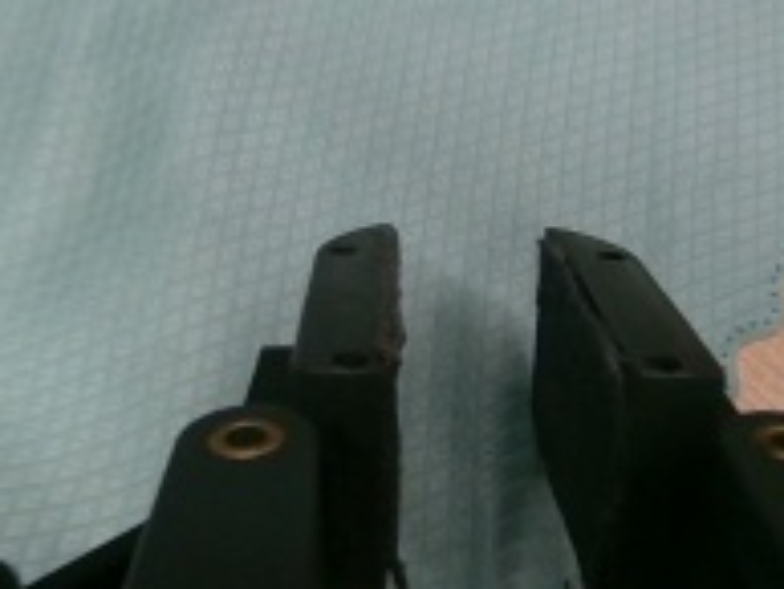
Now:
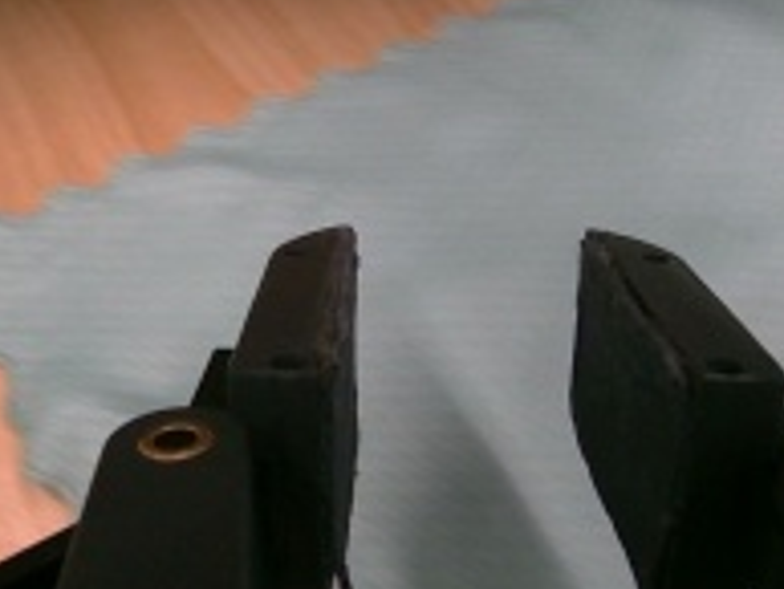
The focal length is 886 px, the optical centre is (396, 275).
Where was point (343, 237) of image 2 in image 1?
on the gripper
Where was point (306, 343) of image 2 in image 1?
on the gripper
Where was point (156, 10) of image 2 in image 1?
out of view
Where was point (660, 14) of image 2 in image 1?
out of view
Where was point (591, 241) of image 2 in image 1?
on the gripper
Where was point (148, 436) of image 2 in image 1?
on the gripper
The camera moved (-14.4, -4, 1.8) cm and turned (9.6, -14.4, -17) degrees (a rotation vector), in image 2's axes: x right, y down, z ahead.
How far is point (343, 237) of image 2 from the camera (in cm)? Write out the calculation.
In image 1: it moves with the camera, so can't triangulate
Estimated depth ≈ 9.8 cm
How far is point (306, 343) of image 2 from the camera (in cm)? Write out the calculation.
In image 1: it moves with the camera, so can't triangulate
Estimated depth ≈ 7.6 cm
